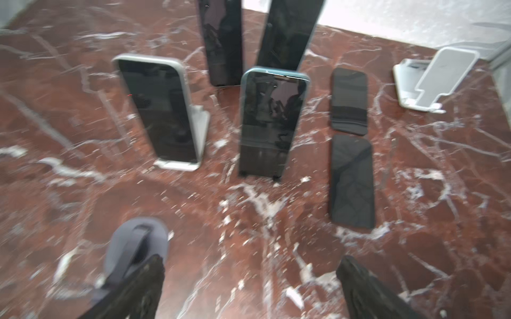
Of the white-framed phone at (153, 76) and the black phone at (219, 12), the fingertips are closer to the white-framed phone.
